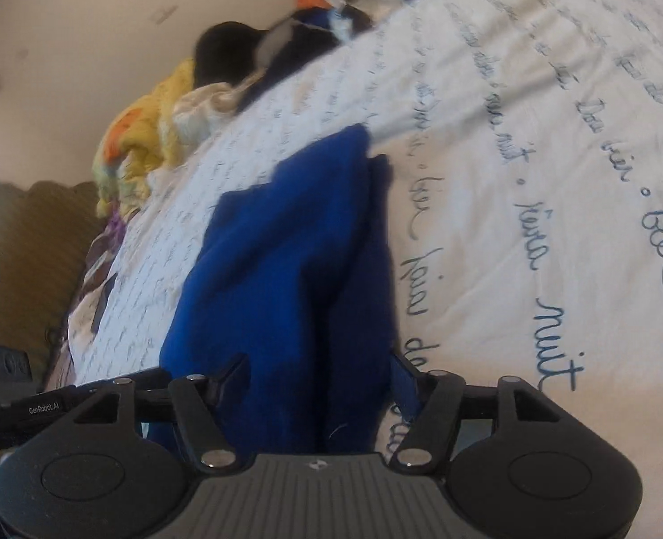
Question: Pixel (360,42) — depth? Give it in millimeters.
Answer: 515 millimeters

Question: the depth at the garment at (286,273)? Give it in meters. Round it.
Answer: 0.19 meters

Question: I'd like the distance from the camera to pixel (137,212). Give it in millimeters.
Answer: 917 millimeters

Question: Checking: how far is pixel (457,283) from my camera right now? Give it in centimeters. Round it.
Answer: 16 centimeters

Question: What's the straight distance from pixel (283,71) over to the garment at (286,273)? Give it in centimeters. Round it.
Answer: 69 centimeters

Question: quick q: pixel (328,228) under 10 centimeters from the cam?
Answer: nope

